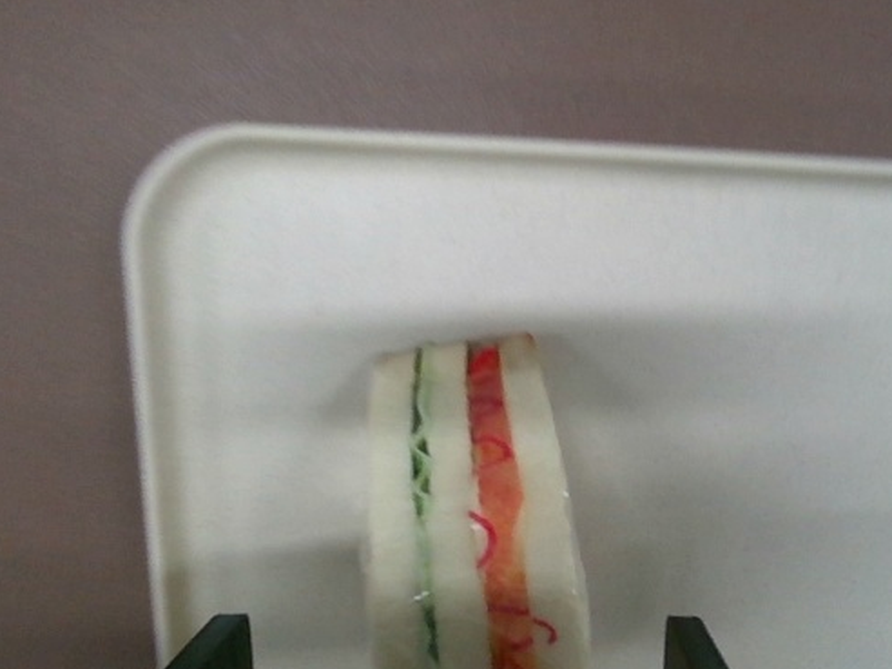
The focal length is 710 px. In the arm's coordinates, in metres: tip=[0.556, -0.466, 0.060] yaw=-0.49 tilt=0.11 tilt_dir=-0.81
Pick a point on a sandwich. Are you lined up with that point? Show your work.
Sandwich: pixel (477, 555)
Spot straight below the gripper: (464, 626)
Offset right in the image: about 0.003 m
Offset up in the image: about 0.020 m
Image right, in the arm's axes = (cos(yaw), sin(yaw)) = (cos(-0.49), sin(-0.49)) = (0.882, -0.471)
Image up, in the arm's axes = (-sin(yaw), cos(yaw)) = (0.471, 0.882)
Move = offset right * image right + offset up * image up = 0.003 * (0.882, -0.471) + 0.020 * (0.471, 0.882) = (0.012, 0.016) m
Target = tip + move = (0.556, -0.466) + (0.012, 0.016) = (0.568, -0.450) m
Length of the move = sqrt(0.012^2 + 0.016^2) = 0.02000 m
Lined up (within 0.02 m)? 0.02000 >= 0.02, so no
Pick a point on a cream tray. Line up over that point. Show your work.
Cream tray: pixel (838, 319)
Spot straight below the gripper: (464, 626)
Offset right in the image: about 0.120 m
Offset up in the image: about 0.064 m
Image right, in the arm's axes = (cos(yaw), sin(yaw)) = (cos(-0.49), sin(-0.49)) = (0.882, -0.471)
Image up, in the arm's axes = (-sin(yaw), cos(yaw)) = (0.471, 0.882)
Move = offset right * image right + offset up * image up = 0.120 * (0.882, -0.471) + 0.064 * (0.471, 0.882) = (0.136, 0.000) m
Target = tip + move = (0.556, -0.466) + (0.136, 0.000) = (0.692, -0.466) m
Length of the move = sqrt(0.136^2 + 0.000^2) = 0.136 m
Lined up already (within 0.02 m)? 0.136 >= 0.02, so no
